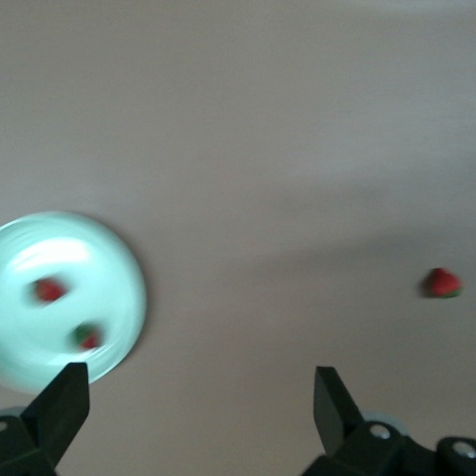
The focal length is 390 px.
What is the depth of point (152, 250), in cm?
44.4
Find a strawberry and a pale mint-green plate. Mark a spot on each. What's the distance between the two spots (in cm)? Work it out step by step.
Strawberry: at (444, 285), depth ~ 45.0 cm
Pale mint-green plate: at (15, 337), depth ~ 44.0 cm
Gap across the image ~ 50.5 cm
Depth gap = 45.0 - 44.0 = 1.0 cm
Total distance = sqrt(gap across the image**2 + depth gap**2) = sqrt(50.5**2 + 1.0**2) = 50.5 cm
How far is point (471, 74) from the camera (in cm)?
44.1
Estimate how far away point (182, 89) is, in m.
0.429
